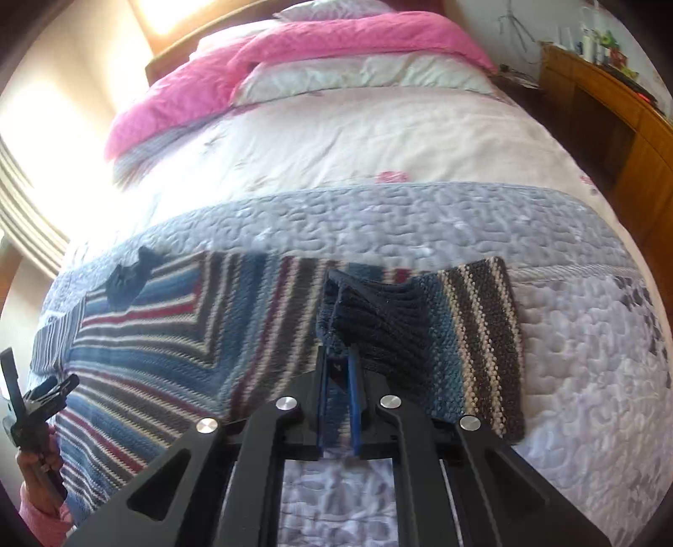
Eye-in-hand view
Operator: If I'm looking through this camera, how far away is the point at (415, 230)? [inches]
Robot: 10.2 inches.
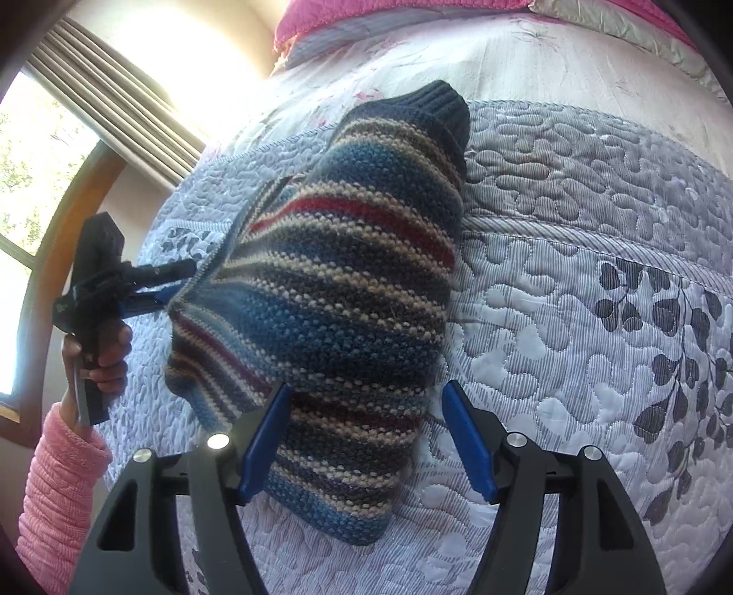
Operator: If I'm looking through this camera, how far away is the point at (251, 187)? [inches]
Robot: 14.4 inches.
